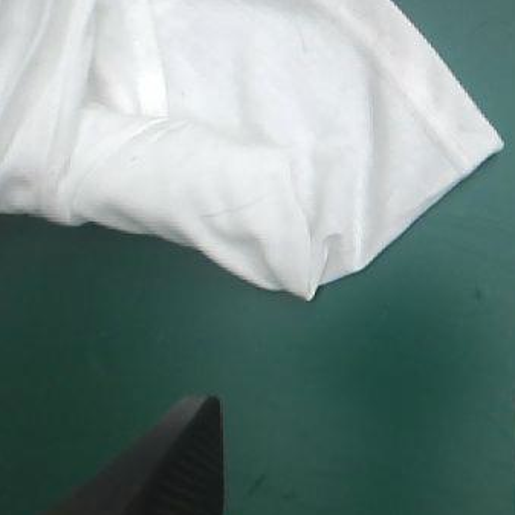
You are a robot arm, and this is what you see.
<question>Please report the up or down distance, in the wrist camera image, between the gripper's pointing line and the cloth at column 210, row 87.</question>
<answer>29 millimetres up.</answer>
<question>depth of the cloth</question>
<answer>298 millimetres.</answer>
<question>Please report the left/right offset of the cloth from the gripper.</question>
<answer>62 millimetres to the left.</answer>
